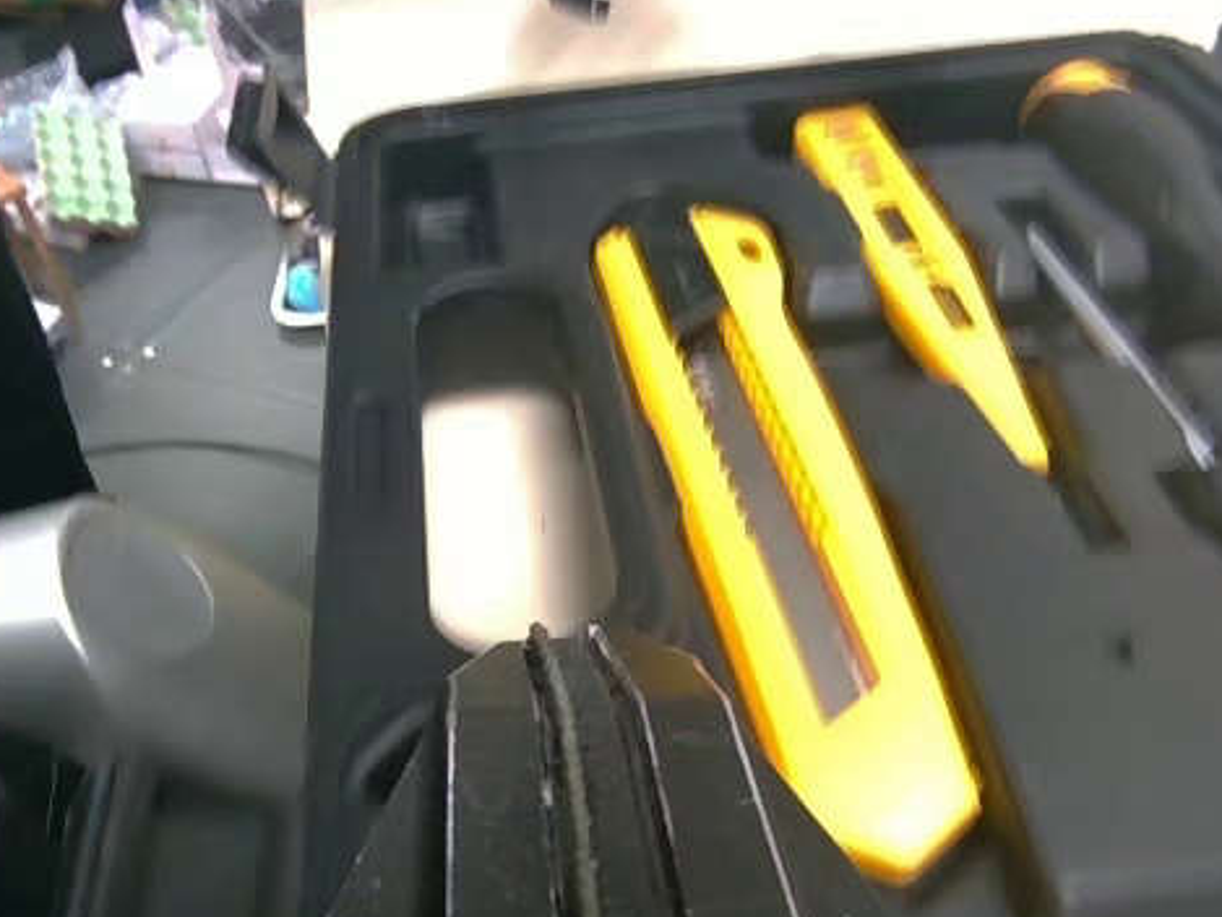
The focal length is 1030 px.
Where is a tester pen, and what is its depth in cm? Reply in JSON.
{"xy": [928, 256], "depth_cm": 18.4}
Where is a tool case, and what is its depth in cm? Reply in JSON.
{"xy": [1186, 793], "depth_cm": 11.4}
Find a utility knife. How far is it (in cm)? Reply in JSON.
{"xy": [777, 519], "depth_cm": 14.8}
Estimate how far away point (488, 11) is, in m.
0.330
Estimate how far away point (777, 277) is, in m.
0.184
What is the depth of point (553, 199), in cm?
21.2
